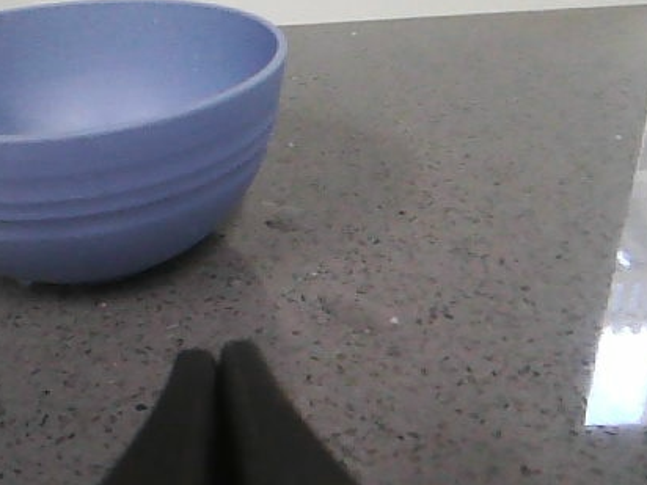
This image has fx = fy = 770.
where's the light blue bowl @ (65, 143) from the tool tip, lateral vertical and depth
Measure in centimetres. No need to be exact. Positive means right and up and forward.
(-4, 1, 9)

